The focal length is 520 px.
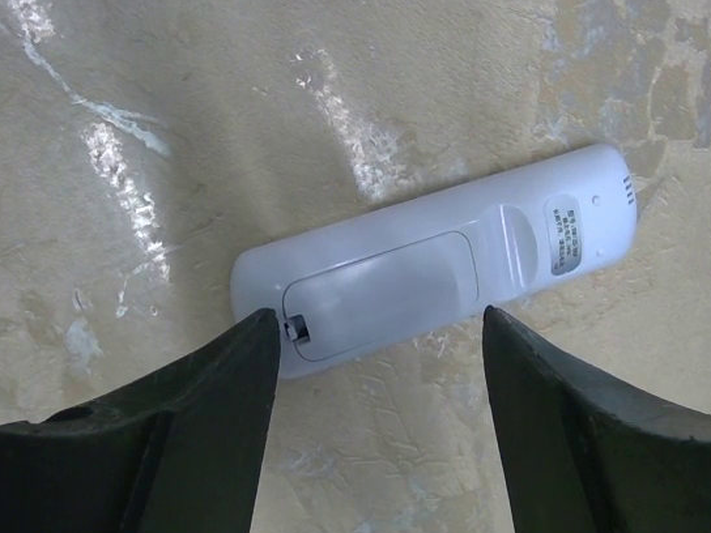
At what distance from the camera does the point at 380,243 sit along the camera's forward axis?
0.157 metres

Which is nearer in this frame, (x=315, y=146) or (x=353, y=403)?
(x=315, y=146)

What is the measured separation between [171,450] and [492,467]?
178 mm

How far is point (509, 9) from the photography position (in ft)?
0.528

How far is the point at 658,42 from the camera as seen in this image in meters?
0.175

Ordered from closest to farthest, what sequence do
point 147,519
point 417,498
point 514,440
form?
1. point 147,519
2. point 514,440
3. point 417,498

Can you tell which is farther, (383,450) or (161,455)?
(383,450)

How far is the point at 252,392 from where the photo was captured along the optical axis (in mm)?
119

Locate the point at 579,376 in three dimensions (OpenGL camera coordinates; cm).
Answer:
(4.0, -2.0, -9.0)

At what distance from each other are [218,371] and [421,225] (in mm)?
84

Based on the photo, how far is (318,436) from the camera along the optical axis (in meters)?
0.195

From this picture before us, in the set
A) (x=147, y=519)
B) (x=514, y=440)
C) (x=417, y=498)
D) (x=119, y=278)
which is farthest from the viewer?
(x=417, y=498)

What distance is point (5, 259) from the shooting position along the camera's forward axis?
0.153 m

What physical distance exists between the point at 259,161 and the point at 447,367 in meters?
0.104

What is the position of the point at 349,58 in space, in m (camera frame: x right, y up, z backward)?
(-0.002, 0.064, -0.156)

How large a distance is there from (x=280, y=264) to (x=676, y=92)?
0.159 m

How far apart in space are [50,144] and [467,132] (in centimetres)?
12.6

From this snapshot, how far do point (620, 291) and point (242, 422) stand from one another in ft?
0.543

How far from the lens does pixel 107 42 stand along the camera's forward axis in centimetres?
14.1

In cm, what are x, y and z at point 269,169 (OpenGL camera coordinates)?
(-2.6, 3.0, -16.1)

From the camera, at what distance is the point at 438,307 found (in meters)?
0.166

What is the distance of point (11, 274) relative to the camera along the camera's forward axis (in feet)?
0.508

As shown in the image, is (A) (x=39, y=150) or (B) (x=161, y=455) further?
(A) (x=39, y=150)
